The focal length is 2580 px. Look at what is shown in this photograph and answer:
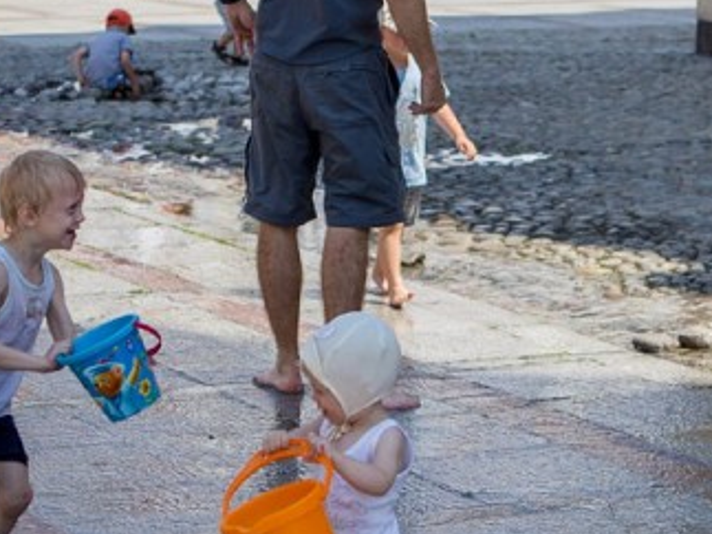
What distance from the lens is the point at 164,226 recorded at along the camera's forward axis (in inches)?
434

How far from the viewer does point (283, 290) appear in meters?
7.61

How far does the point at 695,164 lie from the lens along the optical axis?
13.1 meters

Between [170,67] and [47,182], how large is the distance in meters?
12.6

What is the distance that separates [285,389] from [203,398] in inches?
9.5

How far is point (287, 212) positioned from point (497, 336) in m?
1.31

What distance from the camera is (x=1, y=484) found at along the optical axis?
17.7ft

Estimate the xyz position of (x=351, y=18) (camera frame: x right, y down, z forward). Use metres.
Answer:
(-0.01, -0.71, 7.36)

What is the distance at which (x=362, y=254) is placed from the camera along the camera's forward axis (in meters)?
7.49

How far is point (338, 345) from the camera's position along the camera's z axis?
4508 millimetres

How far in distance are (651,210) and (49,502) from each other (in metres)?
5.64

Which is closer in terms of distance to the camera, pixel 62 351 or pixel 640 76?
pixel 62 351

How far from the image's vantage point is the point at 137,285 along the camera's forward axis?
9.51 meters

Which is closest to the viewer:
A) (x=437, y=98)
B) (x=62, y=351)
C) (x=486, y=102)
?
(x=62, y=351)

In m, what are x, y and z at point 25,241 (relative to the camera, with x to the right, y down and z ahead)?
(-0.68, -0.05, 5.33)

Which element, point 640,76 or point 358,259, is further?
point 640,76

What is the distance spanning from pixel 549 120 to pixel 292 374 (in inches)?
296

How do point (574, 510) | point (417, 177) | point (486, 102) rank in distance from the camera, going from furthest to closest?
point (486, 102) > point (417, 177) > point (574, 510)

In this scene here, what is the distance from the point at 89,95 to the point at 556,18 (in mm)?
7544

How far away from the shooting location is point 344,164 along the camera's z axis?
7.39 metres

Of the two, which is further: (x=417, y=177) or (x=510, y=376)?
(x=417, y=177)

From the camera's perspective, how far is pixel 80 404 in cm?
751

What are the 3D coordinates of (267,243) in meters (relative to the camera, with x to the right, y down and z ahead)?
(-0.26, -0.07, 7.65)
